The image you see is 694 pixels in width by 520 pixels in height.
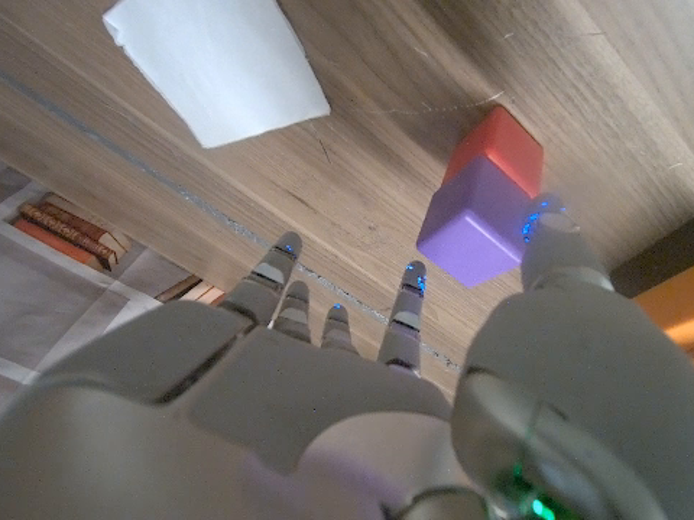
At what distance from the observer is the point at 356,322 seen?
0.492 metres

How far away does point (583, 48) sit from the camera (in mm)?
141

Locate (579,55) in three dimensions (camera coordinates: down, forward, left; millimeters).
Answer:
(-90, 143, -111)

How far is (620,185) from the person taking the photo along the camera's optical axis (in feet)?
0.574

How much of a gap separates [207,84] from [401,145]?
0.506 feet

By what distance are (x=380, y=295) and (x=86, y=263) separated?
0.493 meters

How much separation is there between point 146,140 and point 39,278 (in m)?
0.354

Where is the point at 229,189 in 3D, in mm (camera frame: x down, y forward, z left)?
(-68, 364, 120)

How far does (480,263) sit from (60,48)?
377 mm

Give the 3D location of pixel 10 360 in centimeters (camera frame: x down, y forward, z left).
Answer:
(12.9, 51.2, 45.5)

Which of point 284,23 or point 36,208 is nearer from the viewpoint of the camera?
point 284,23

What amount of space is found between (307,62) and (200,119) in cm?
12.8

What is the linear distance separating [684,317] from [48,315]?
73.2 centimetres

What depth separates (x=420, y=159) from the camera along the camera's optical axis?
227 millimetres

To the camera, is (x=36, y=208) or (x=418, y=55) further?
(x=36, y=208)

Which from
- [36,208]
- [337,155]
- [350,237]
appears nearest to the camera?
[337,155]

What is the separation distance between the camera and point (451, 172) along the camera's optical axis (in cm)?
18.1

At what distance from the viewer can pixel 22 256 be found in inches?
22.16

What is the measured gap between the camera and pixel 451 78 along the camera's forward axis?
17.9 cm

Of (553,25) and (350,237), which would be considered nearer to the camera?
(553,25)

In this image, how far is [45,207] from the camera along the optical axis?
0.594 metres

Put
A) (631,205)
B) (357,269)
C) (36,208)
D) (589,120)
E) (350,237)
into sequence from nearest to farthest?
(589,120), (631,205), (350,237), (357,269), (36,208)

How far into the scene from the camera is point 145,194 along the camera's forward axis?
0.455 m
